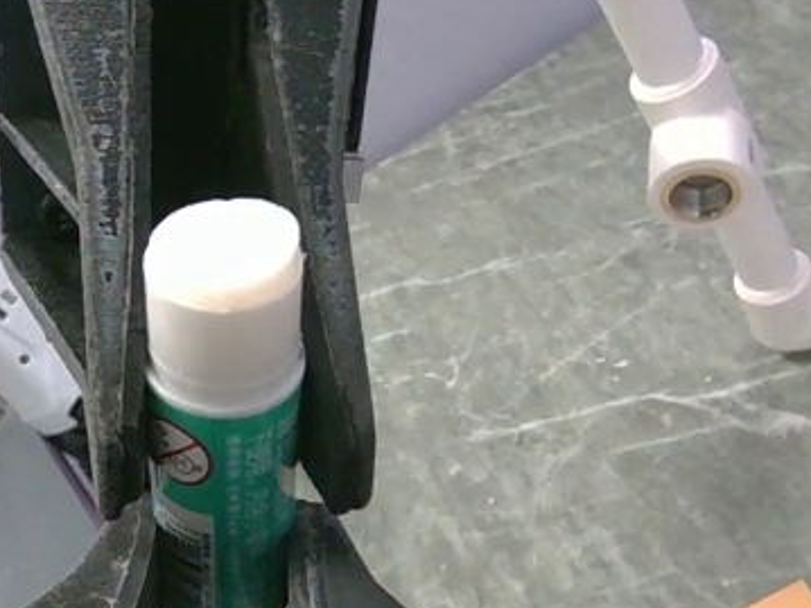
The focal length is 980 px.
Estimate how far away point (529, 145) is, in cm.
68.7
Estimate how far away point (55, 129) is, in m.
0.16
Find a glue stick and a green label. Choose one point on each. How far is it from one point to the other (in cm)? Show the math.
Glue stick: pixel (224, 245), depth ≈ 10.5 cm
Green label: pixel (224, 457), depth ≈ 11.3 cm
Gap in the image plane ≈ 2.3 cm
Depth gap = 11.3 − 10.5 = 0.8 cm
Total distance = √(gap in the image plane² + depth gap²) = √(2.3² + 0.8²) = 2.4 cm
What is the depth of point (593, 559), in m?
0.47
